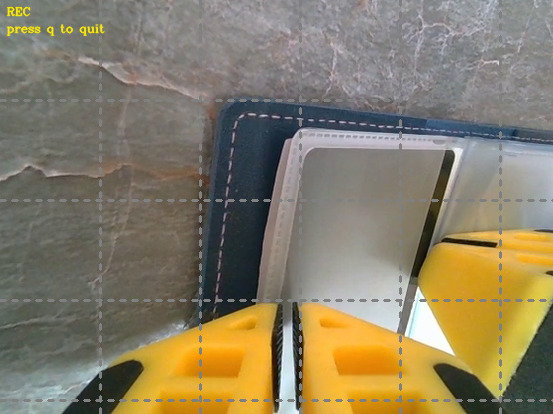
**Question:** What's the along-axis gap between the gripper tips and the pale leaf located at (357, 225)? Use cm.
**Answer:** 2.1

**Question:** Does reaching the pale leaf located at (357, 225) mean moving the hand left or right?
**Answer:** right

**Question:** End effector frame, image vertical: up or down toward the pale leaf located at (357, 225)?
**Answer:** up

